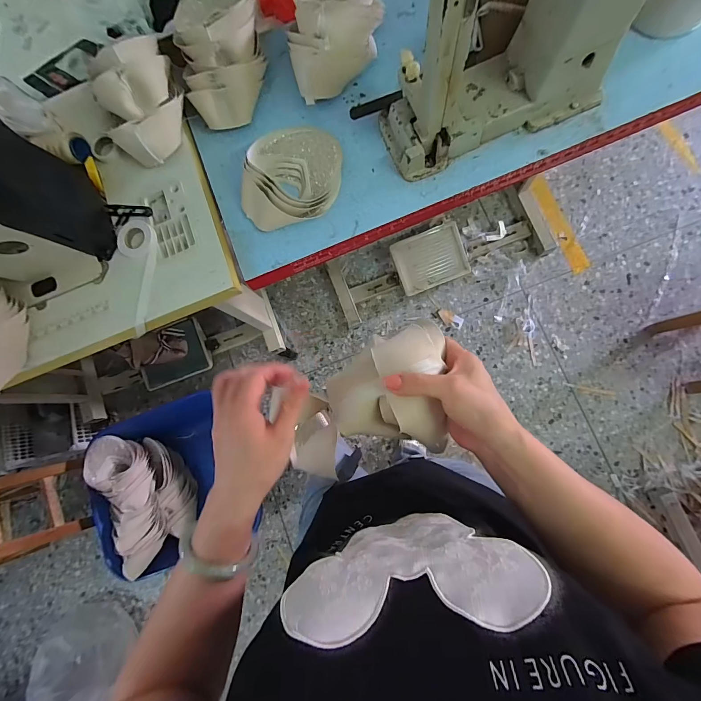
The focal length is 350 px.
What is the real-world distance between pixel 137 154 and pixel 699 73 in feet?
3.322

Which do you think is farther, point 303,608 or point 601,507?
point 601,507

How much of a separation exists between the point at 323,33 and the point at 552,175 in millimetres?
1159

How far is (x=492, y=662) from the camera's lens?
0.176m

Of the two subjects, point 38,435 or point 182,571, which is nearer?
point 182,571

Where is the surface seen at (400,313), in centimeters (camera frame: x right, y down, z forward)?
(19.5, -14.4, 139.1)

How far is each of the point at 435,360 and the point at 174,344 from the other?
0.908m

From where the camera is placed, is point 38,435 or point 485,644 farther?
point 38,435

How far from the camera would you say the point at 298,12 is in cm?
64.4

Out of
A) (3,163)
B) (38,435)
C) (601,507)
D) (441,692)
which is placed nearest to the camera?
(441,692)

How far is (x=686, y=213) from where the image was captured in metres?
1.316

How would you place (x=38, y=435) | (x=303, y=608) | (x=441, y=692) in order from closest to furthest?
(x=441, y=692) → (x=303, y=608) → (x=38, y=435)

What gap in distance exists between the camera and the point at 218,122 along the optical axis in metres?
0.691

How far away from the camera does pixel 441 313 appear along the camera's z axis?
1.373 m

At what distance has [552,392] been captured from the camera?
4.239 ft

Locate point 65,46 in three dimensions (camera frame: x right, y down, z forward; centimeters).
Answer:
(-71.0, -75.8, 88.2)

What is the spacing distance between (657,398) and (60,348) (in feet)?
5.720

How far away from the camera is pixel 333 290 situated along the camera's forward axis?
1.406 m

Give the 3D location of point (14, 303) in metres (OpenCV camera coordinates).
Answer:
(-0.659, -0.091, 0.693)

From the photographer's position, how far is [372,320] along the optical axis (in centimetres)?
139.7

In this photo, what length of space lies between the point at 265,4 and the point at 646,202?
4.702ft

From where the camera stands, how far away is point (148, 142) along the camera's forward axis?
64.9 centimetres

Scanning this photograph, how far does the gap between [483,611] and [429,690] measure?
48 millimetres
